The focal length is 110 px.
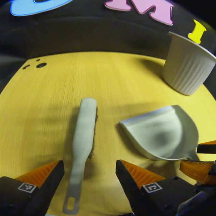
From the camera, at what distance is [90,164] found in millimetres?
194

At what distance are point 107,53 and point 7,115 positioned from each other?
56.0 centimetres

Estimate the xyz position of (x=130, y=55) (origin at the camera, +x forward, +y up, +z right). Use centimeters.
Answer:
(54.3, 33.6, 14.4)

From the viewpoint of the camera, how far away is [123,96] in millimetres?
324

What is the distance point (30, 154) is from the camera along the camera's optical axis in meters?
0.18

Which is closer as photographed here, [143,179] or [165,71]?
[143,179]

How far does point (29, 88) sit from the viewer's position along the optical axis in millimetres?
314

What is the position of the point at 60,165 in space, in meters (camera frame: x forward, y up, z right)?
(0.119, -0.090, -0.062)

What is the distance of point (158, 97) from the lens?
1.112 ft

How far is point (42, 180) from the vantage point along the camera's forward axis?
6.6 centimetres

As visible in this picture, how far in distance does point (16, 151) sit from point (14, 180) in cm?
19.8

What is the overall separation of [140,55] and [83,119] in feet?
1.94

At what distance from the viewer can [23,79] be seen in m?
0.35

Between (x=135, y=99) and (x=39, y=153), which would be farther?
(x=135, y=99)

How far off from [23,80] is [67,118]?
319 mm

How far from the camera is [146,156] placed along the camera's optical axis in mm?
213

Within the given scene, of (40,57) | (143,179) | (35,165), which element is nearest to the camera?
(143,179)
